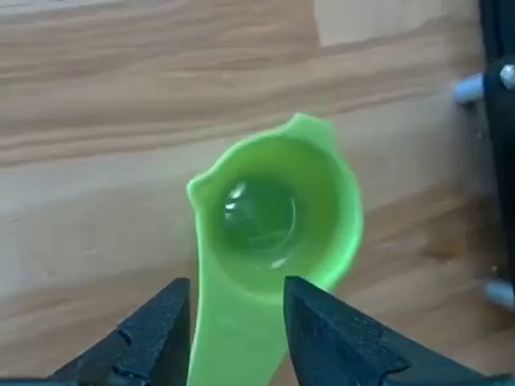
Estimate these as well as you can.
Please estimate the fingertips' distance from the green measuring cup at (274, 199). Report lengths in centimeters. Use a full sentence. The green measuring cup at (274, 199) lies roughly 6.7 cm from the fingertips.
